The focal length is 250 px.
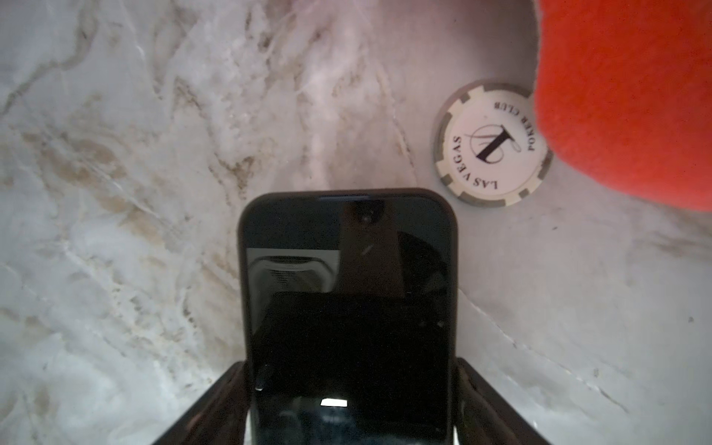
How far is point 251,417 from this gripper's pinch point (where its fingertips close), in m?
0.038

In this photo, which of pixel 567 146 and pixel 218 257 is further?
pixel 218 257

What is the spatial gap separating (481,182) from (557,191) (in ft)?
0.088

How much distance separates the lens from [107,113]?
10.3 centimetres

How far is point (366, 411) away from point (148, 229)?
0.110 m

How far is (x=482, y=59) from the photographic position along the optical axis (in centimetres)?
8.7

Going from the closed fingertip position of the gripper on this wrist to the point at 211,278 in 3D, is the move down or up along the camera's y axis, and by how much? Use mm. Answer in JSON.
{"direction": "up", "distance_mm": 34}

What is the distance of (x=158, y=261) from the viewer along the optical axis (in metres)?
0.106

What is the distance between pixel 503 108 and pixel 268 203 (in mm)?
86

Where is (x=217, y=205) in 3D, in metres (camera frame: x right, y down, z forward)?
(-0.054, -0.011, 0.101)

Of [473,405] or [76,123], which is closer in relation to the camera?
[473,405]

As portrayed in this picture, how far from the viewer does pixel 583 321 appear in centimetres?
9.1

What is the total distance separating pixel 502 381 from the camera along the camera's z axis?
95mm

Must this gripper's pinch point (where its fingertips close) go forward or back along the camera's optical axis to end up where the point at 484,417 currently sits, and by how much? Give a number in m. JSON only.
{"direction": "back", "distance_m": 0.024}

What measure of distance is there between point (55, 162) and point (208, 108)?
0.237 feet

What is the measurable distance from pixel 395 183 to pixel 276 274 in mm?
53

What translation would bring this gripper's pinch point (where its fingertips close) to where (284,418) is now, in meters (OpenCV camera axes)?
(-0.023, 0.012, -0.003)

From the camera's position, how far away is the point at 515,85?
85mm

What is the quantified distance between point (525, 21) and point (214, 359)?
166mm

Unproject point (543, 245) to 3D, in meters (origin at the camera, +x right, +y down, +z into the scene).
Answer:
(0.070, 0.004, 0.090)

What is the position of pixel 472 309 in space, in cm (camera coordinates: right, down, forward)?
(4.6, 2.7, 9.5)

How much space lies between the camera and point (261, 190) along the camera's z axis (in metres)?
0.099

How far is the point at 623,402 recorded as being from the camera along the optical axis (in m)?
0.092

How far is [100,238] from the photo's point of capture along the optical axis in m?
0.108

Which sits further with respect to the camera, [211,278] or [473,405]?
[211,278]
